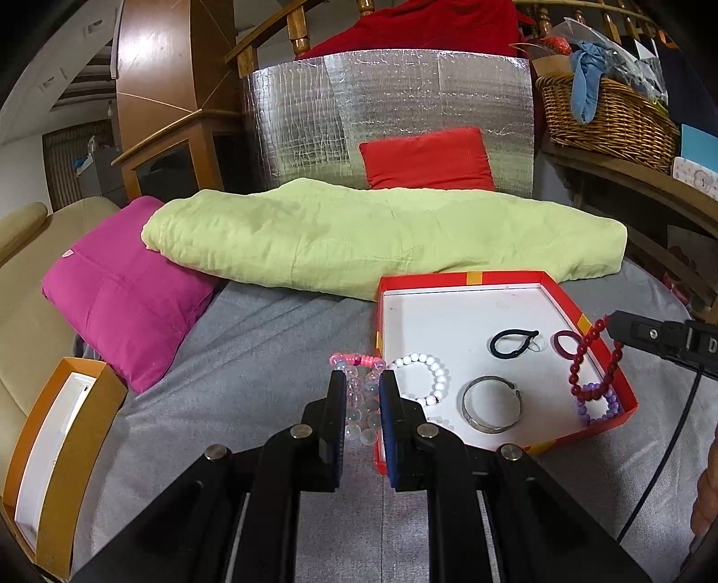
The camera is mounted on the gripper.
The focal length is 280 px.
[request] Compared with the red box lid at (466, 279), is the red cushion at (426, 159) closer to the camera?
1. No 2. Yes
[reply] 1. No
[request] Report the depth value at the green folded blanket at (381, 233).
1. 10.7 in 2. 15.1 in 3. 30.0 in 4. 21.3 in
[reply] 2. 15.1 in
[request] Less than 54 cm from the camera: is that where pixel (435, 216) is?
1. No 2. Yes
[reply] 2. Yes
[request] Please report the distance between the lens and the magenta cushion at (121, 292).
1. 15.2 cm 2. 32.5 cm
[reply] 2. 32.5 cm
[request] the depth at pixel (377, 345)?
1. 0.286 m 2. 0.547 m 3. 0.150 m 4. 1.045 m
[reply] 1. 0.286 m
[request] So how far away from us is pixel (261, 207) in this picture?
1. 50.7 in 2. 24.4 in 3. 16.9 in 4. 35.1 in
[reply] 3. 16.9 in
